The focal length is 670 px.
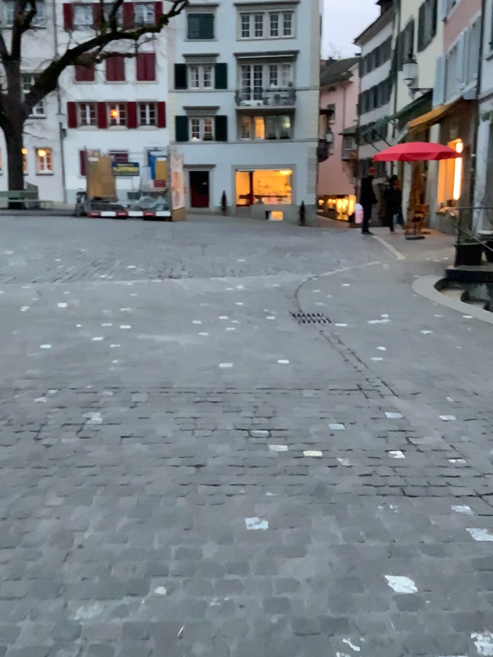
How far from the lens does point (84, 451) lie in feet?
11.0

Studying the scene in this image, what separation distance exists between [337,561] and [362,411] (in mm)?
1758

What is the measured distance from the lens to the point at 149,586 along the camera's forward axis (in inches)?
88.6

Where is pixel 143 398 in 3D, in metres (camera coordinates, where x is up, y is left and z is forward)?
(-0.45, 0.66, 4.24)

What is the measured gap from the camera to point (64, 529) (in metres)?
2.59

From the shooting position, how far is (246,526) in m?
2.68

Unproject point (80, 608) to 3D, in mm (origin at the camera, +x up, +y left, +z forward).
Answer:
(-882, 522, 2113)

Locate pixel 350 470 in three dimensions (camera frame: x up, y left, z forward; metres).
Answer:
(-0.69, -0.50, 3.26)

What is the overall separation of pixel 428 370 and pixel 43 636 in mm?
3637

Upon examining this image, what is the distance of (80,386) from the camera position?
444 centimetres

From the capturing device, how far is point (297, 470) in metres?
3.24

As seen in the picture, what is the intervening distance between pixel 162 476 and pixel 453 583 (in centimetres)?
136

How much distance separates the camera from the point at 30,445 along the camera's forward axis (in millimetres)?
3431

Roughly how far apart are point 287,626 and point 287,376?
280 centimetres

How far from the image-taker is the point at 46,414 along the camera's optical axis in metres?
3.90

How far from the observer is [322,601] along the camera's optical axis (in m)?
2.20
